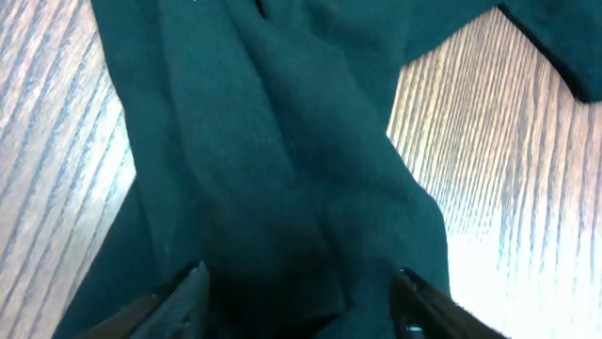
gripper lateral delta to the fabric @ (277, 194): 9 mm to the left
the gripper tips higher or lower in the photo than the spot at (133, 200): lower
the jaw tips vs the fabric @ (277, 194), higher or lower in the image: lower
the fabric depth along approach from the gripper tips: 32 mm
